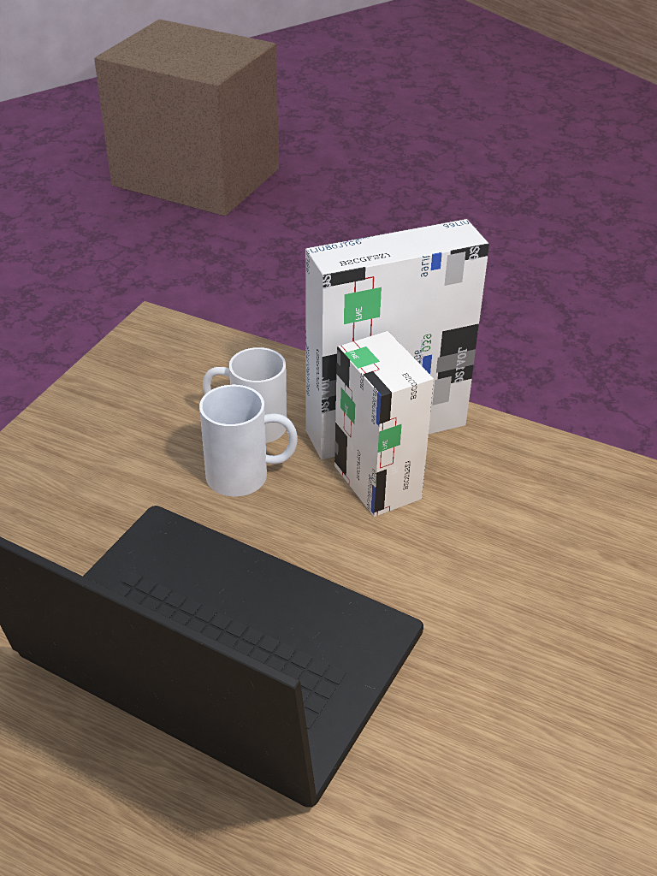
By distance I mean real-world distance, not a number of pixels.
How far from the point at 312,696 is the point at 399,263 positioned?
1.509ft

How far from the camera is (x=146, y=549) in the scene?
45.65 inches

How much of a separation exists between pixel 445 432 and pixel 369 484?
0.17 meters

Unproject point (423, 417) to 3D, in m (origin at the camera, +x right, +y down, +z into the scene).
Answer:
(0.102, -0.022, 1.151)

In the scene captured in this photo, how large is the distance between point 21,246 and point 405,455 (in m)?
2.45

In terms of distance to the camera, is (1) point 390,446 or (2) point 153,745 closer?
(2) point 153,745

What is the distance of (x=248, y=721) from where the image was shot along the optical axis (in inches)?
34.35

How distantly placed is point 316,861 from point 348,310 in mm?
558

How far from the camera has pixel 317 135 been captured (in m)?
3.90

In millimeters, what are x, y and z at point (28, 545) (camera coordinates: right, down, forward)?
(-332, 119, 1178)

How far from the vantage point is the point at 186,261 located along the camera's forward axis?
325.8 cm

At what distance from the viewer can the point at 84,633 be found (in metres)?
0.93

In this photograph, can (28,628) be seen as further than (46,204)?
No

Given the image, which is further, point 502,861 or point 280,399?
point 280,399

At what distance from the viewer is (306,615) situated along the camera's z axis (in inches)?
43.08

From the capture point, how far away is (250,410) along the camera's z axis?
4.055 ft

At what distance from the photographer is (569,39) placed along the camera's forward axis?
179.32 inches

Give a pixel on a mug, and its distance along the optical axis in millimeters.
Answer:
(239,443), 1186 millimeters

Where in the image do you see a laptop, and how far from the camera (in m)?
[200,671], 0.849 m
